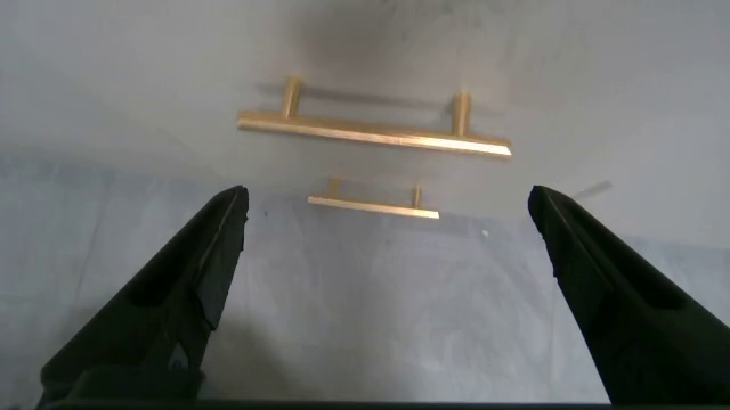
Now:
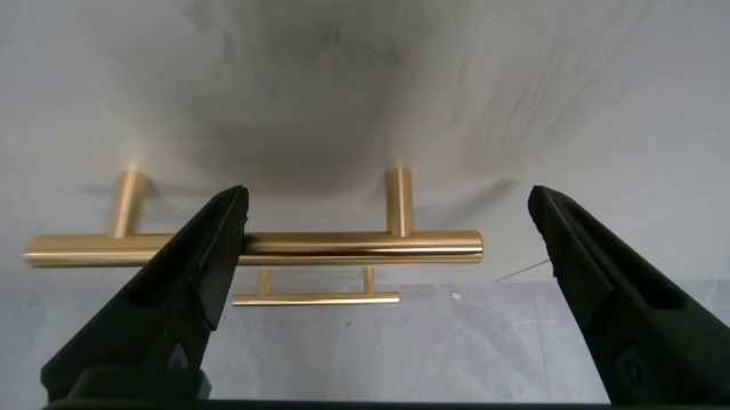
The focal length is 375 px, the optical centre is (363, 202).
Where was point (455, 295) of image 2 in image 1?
[485, 232]
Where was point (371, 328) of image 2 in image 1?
[407, 248]
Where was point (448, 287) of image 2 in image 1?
[480, 225]
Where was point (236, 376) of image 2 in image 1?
[293, 267]
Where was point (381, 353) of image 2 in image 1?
[413, 269]
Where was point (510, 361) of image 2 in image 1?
[523, 294]
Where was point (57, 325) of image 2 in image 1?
[156, 206]
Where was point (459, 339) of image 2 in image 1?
[481, 269]
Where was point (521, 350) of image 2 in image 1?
[535, 287]
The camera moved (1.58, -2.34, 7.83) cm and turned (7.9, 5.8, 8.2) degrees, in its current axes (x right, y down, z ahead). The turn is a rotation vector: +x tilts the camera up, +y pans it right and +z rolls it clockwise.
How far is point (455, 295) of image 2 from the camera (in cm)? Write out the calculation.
Same point in image 1: (485, 232)
Lens distortion: small
Without the rotation = (485, 232) rotated by (-7.9, -5.8, -8.2) degrees = (453, 268)
Shift in y = 268 - 295 = -27 px
Pixels from centre = 268 - 202 = 66 px
Depth = (focal length × move down - pixels from centre × move ahead) / shift = (375 × (-2.34) - 66 × 7.83) / (-27) = (-877.5 - 516.78) / (-27) = -1394.28 / (-27) = 51.6 cm
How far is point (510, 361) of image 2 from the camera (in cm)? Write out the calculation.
Same point in image 1: (523, 294)
Lens distortion: small
Without the rotation = (523, 294) rotated by (-7.9, -5.8, -8.2) degrees = (500, 324)
Shift in y = 324 - 361 = -37 px
Pixels from centre = 324 - 202 = 122 px
Depth = (focal length × move down - pixels from centre × move ahead) / shift = (375 × (-2.34) - 122 × 7.83) / (-37) = (-877.5 - 955.26) / (-37) = -1832.76 / (-37) = 49.5 cm
